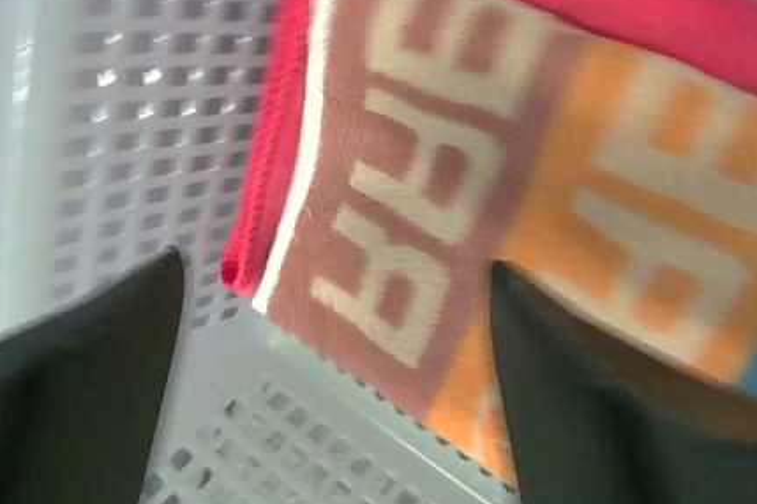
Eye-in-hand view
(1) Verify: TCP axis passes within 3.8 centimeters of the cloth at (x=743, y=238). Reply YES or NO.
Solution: NO.
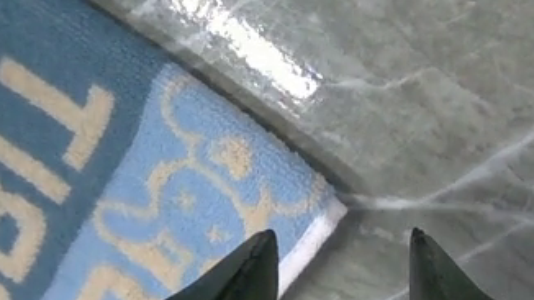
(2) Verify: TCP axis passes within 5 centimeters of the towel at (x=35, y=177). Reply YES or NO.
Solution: NO.
